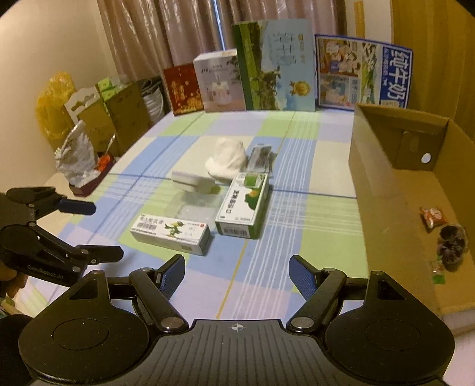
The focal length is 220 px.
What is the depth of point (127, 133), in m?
1.182
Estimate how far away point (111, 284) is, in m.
0.077
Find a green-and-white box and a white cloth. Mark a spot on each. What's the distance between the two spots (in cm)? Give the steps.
Green-and-white box: at (240, 217), depth ≈ 30.3 cm
White cloth: at (228, 160), depth ≈ 40.2 cm
Difference across the image ≈ 10.1 cm
Depth difference = 40.2 - 30.3 = 9.9 cm
Total distance = sqrt(difference across the image^2 + depth difference^2) = sqrt(10.1^2 + 9.9^2) = 14.1 cm
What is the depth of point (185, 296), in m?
0.261
